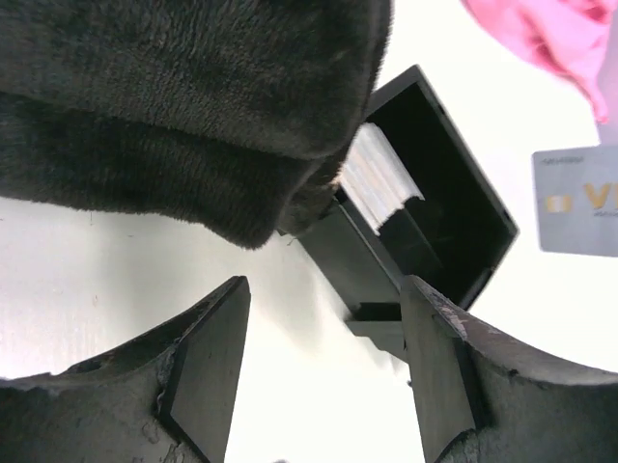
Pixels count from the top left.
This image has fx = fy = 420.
* **shallower of point (525, 251) and point (130, 171):** point (130, 171)
* **lens-to-point (510, 24) distance (centimetres):** 44.8
* **point (483, 142) z-depth (centimetres):** 41.5
* **point (156, 420) distance from lens (centimetres):** 7.0
* **point (214, 17) or point (552, 43) in front:** point (214, 17)
* **point (552, 43) ↔ point (156, 420) distance (centimetres):** 55.0
